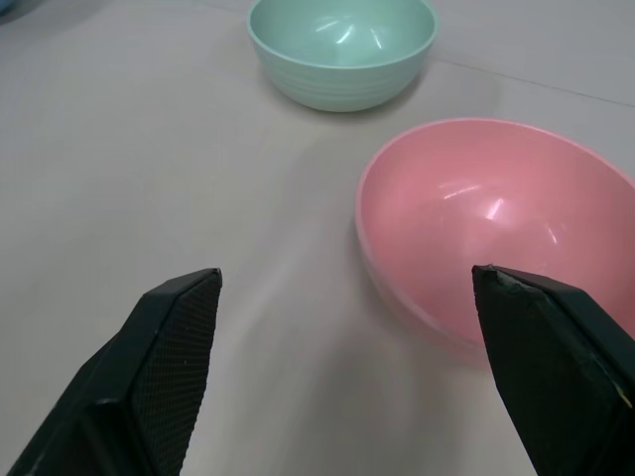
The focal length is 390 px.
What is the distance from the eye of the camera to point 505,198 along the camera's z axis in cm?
23.3

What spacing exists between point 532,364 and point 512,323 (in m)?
0.010

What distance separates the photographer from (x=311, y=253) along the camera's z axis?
0.235m

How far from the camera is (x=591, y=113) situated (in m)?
0.317

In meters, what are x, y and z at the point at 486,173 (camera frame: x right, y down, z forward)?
(0.104, -0.039, 0.233)

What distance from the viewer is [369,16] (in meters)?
0.336

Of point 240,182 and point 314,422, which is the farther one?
point 240,182

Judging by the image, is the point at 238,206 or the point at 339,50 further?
the point at 339,50

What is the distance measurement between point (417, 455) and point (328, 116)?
0.238m

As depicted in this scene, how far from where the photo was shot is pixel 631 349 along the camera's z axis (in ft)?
0.199

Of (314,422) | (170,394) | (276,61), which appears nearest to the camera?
(170,394)

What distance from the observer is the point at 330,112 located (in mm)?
310

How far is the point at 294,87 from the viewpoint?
0.878ft

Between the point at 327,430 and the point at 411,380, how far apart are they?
0.047 meters

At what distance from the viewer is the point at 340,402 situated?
18.5 cm

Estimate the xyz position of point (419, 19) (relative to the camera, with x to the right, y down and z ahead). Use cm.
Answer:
(8.3, -17.0, 30.1)

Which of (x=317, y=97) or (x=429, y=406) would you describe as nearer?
(x=429, y=406)

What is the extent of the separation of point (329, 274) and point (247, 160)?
4.27 inches

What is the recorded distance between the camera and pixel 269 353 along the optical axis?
0.653 ft

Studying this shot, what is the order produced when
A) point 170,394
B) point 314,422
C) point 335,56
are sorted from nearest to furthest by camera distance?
1. point 170,394
2. point 314,422
3. point 335,56

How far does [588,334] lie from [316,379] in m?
0.146

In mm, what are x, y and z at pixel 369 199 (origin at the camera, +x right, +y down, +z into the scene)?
(30, -19, 201)

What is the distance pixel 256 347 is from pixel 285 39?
0.249 metres
